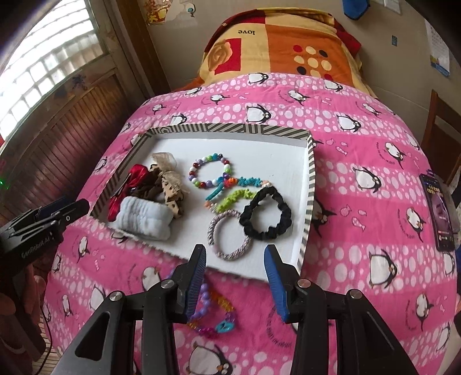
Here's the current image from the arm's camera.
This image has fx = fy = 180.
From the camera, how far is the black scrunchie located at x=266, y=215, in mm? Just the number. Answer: 219
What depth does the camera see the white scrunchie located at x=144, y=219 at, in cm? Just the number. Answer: 21
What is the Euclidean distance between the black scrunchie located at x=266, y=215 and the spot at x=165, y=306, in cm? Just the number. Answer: 17
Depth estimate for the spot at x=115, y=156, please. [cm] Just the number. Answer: 36
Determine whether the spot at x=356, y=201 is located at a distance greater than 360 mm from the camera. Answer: no
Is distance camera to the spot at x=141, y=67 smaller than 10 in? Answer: no
